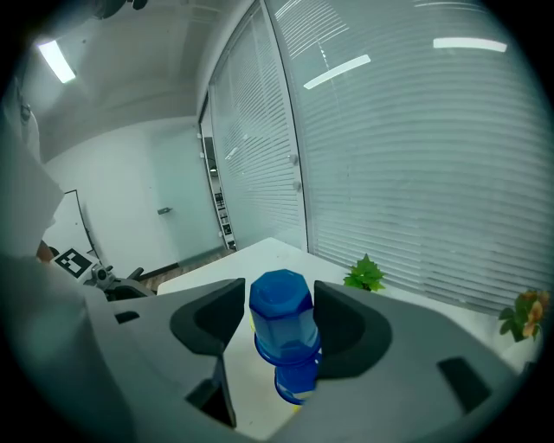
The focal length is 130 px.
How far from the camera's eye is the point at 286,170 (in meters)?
0.518

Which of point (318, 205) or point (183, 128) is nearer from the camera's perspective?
point (318, 205)

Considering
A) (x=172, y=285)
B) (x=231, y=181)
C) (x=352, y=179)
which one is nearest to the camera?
(x=352, y=179)

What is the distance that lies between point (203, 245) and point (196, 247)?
0.143 metres

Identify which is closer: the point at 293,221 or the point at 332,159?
the point at 332,159

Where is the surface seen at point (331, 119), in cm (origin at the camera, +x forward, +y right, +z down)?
(31.0, 15.8, -29.0)

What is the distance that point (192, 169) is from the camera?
186.8 centimetres

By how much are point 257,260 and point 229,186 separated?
825 millimetres

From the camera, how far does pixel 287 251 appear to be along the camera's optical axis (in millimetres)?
574

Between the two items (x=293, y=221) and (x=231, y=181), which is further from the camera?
(x=231, y=181)

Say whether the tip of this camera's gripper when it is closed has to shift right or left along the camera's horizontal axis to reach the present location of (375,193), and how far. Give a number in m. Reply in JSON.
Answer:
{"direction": "right", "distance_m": 0.259}

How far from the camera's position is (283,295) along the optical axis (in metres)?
0.077

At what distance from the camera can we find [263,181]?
2.198 ft

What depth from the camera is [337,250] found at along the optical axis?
1.423 feet

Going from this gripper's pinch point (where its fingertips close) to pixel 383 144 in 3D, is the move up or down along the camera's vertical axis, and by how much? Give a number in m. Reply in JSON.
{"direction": "up", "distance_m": 0.232}

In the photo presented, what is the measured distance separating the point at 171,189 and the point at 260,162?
6.368 feet

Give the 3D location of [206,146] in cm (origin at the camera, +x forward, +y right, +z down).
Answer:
(190.9, -121.6, -124.5)

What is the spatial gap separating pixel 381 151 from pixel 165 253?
2.758 m

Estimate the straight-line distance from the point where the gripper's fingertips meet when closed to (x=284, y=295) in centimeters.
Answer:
3.1

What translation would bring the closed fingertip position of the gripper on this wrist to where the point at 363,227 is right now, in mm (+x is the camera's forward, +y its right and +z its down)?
(234, 255, -28)

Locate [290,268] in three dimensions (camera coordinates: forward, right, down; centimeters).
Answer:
(45.6, 4.6, 17.9)

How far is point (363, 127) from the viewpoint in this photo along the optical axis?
25.6cm

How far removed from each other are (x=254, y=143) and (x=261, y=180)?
0.211 metres

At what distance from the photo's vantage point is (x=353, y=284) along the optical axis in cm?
26.2

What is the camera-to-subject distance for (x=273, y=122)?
48.8cm

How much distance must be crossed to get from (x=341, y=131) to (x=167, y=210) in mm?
2377

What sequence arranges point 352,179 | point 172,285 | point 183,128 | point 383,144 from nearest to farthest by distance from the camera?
point 383,144
point 352,179
point 172,285
point 183,128
